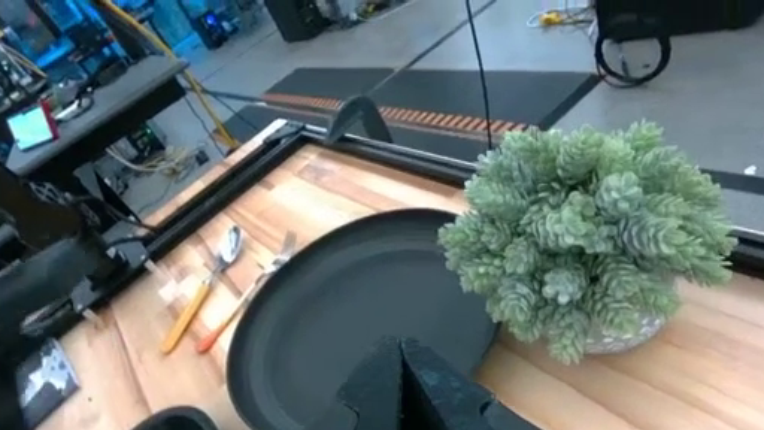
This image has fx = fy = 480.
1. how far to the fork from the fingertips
Roughly 44.5 centimeters.
